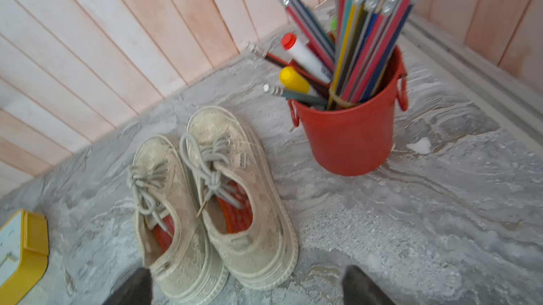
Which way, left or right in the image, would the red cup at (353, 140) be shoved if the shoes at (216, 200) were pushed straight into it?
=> right
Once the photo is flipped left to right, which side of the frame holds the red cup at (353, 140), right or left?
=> left
